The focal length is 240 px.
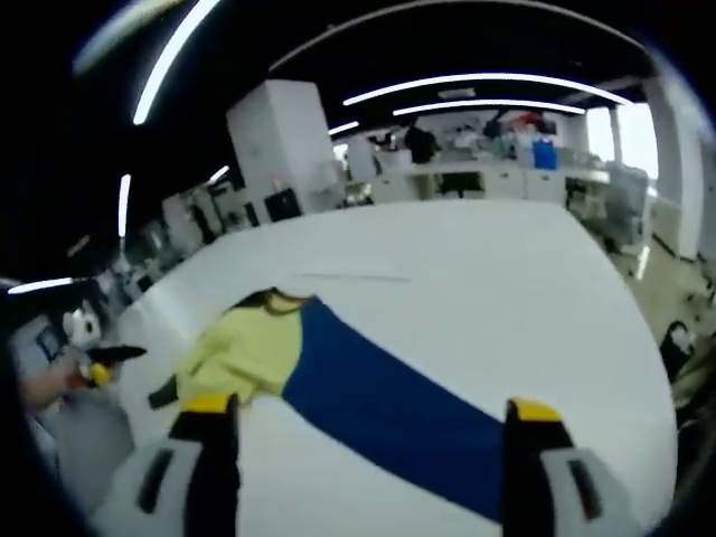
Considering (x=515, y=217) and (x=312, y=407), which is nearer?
(x=312, y=407)

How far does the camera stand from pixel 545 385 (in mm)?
189

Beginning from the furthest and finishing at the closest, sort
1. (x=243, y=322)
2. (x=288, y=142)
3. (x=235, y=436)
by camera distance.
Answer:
(x=288, y=142) > (x=243, y=322) > (x=235, y=436)

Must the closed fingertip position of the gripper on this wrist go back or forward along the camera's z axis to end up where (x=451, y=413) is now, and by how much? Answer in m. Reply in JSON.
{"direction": "forward", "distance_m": 0.076}

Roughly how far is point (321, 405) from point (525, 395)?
229 millimetres

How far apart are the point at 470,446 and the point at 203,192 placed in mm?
6698

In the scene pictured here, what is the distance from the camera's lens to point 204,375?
0.26 metres

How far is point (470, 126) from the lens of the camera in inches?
176.81

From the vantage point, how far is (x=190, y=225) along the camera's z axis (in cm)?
443.7

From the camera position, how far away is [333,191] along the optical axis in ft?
9.83

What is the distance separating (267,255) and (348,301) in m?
0.53

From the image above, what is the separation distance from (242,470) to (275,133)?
10.307 ft

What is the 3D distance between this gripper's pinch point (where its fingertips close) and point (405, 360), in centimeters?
16.1

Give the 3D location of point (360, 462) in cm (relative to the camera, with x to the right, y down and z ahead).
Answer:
(-0.7, 16.6, 18.3)

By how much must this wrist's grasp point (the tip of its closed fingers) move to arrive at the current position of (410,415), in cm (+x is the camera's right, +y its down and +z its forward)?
(3.1, 7.3, 8.7)

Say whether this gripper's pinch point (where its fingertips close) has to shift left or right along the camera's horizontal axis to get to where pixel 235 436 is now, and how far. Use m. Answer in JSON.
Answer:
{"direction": "left", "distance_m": 0.066}

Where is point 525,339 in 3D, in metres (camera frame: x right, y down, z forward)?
(0.203, 0.064, 0.251)

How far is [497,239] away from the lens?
0.50 meters

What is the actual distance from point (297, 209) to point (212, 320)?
2506 millimetres

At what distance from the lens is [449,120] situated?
463.1 cm

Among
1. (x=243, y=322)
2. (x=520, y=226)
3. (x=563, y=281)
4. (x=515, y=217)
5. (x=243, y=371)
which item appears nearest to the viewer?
(x=243, y=371)

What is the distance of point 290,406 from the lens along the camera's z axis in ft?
0.84

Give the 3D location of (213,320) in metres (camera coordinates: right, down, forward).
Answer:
(-0.390, 0.076, 0.494)

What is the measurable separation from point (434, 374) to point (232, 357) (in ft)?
0.91

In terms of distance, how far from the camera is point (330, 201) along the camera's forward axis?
3090mm

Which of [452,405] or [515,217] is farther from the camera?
[515,217]

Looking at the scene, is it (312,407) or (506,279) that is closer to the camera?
(312,407)
